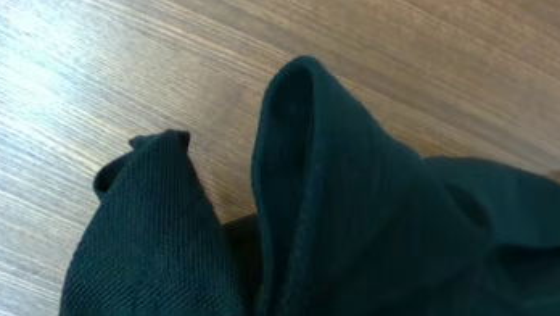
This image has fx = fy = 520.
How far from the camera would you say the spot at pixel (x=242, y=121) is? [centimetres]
The spot at pixel (x=242, y=121) sits about 34.9cm away.
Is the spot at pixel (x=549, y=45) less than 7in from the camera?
nope
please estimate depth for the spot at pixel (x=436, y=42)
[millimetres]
I'd say 371mm.
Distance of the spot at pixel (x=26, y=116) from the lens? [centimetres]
32.9cm.
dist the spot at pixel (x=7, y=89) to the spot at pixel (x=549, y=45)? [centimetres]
About 37.6cm, straight-line.
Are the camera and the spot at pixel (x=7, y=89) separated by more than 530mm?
nope
